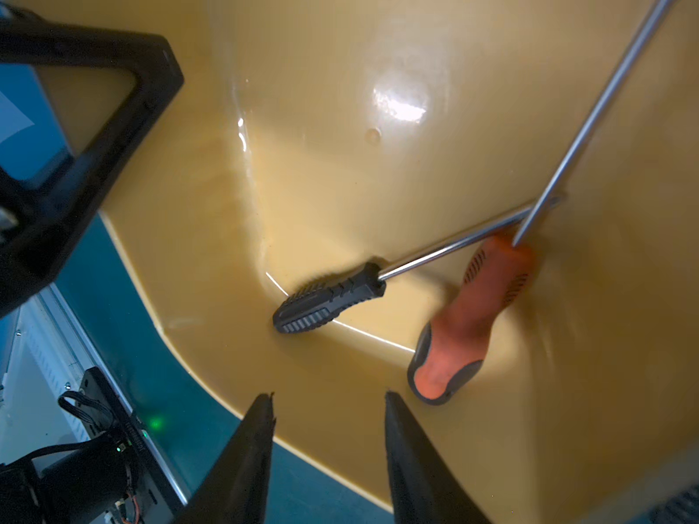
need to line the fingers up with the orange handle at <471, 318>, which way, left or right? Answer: Right.
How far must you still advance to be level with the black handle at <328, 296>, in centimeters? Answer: Around 6.2 cm.
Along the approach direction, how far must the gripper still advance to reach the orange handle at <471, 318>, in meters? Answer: Around 0.032 m.
